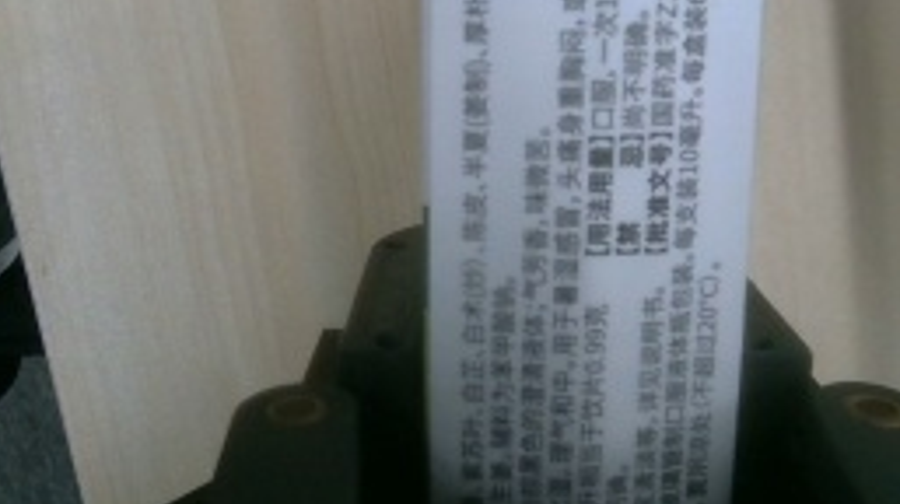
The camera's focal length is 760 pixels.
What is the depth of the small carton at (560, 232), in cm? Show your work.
Physical size ~ 2.7 cm
Edge pixels: (427, 230), (745, 237)
Size in pixels = sqrt((745 - 427)**2 + (237 - 230)**2) = 318 px
Depth = focal length * physical size / size in pixels = 760 * 2.7 / 318 = 6.5 cm
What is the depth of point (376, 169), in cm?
16.7
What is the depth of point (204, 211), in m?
0.166
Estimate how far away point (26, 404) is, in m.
0.765
